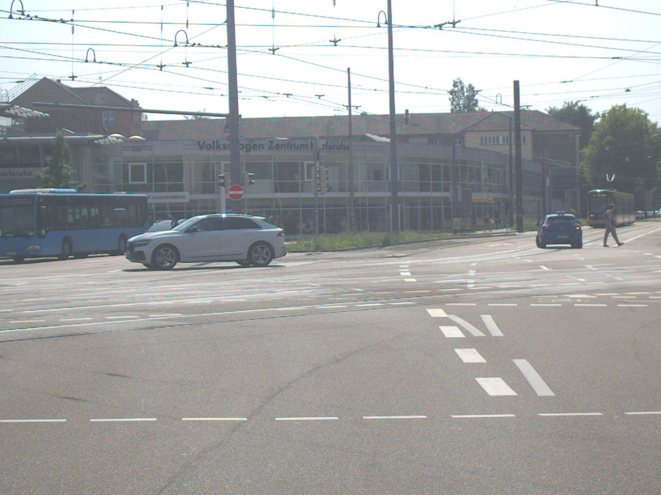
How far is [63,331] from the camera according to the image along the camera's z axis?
19557 millimetres

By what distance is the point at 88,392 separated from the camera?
43.5 ft

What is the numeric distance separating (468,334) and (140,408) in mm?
7698

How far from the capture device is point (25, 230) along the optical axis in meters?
61.4

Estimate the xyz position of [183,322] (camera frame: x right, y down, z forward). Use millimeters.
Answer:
(-2064, 1055, 20874)

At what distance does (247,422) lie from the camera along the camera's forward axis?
37.5 feet

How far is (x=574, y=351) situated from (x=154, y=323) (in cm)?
641

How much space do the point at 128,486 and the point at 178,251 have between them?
1441 inches

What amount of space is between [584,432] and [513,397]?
2029mm

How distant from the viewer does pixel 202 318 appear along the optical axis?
21756 mm

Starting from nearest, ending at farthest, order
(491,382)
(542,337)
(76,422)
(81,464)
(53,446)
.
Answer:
1. (81,464)
2. (53,446)
3. (76,422)
4. (491,382)
5. (542,337)

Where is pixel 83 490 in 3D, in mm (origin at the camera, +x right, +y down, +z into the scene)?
(-1400, 1368, 8399)

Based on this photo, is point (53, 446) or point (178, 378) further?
point (178, 378)

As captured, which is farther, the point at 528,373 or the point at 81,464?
the point at 528,373

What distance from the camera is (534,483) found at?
8668mm

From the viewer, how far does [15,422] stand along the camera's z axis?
11263 millimetres

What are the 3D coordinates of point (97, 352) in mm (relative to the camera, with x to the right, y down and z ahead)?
(-2680, 1195, 17032)

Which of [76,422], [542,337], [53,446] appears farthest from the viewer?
[542,337]

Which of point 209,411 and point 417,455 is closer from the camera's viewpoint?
point 417,455

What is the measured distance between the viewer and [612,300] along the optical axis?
24.9 meters

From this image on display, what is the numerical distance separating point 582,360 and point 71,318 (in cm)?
909

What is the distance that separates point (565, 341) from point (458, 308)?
508 centimetres

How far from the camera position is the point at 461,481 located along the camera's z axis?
8749 millimetres
